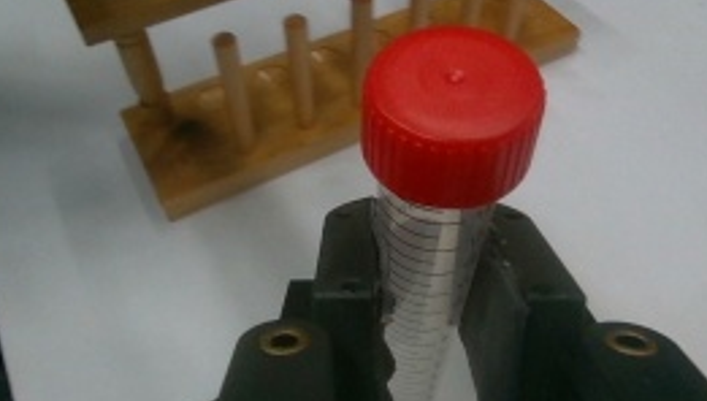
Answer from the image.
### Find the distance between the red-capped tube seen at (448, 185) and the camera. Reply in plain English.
About 6.4cm from the camera.

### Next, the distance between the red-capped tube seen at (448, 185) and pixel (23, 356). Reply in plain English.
approx 22.2cm

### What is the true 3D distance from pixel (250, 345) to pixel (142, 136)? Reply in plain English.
Best guess: 23.1cm.

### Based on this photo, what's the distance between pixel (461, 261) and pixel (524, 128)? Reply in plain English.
I'd say 2.7cm.

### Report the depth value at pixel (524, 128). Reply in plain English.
It's 6.2cm away.

